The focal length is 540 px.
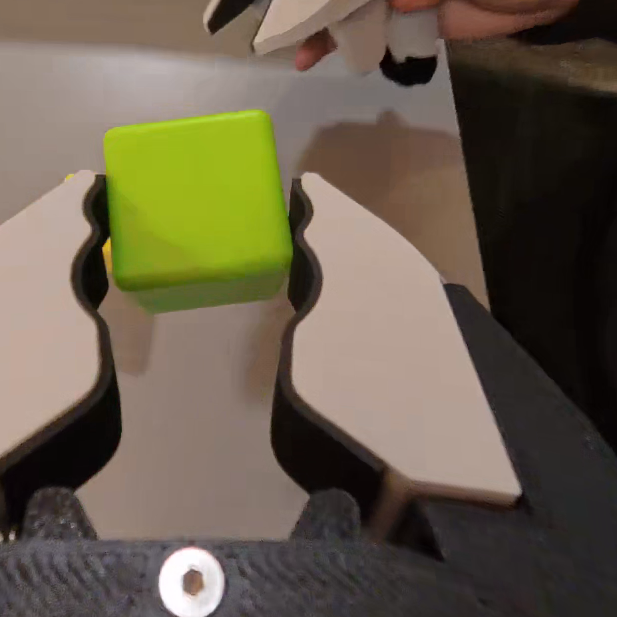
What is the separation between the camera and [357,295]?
0.306 ft

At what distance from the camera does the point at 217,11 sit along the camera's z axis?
212 mm

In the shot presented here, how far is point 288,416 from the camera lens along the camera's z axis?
0.076 m

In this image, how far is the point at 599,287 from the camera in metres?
0.381

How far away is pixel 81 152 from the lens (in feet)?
0.984

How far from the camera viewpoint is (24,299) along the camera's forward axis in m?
0.081

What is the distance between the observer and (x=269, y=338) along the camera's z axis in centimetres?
29.8

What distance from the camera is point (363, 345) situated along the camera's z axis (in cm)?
8.5

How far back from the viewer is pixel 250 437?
284mm
